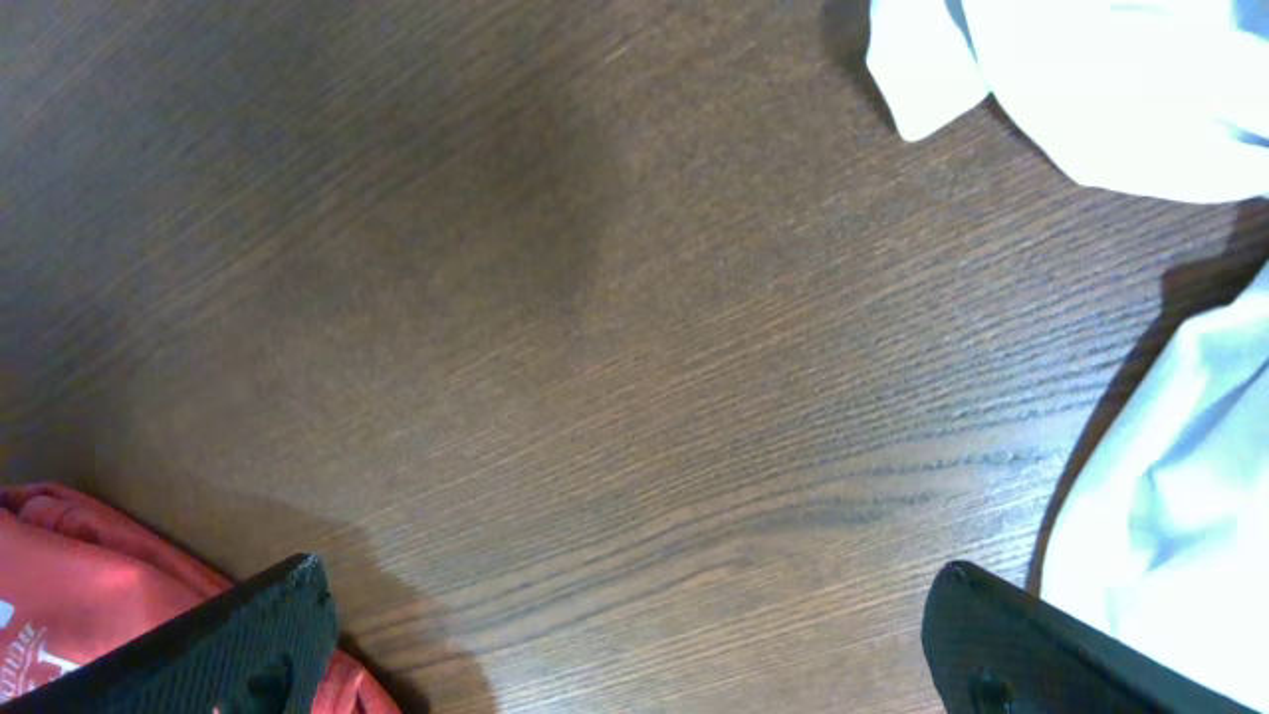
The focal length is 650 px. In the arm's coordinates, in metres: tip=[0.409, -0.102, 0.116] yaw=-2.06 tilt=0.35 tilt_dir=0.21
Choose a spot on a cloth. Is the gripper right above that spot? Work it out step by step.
Cloth: pixel (100, 582)
Where the gripper would land: (715, 398)
Gap right in the image: about -0.243 m
Gap up in the image: about -0.083 m
Image right, in the arm's axes = (cos(yaw), sin(yaw)) = (cos(-2.06), sin(-2.06)) = (-0.470, -0.883)
Image up, in the arm's axes = (-sin(yaw), cos(yaw)) = (0.883, -0.470)
Move = gap right * image right + gap up * image up = -0.243 * (-0.470, -0.883) + (-0.083) * (0.883, -0.470) = (0.041, 0.254) m
New position = tip + move = (0.409, -0.102) + (0.041, 0.254) = (0.450, 0.152) m
Length of the move = sqrt(0.041^2 + 0.254^2) = 0.257 m
Lined up (within 0.02 m)? 0.257 >= 0.02, so no
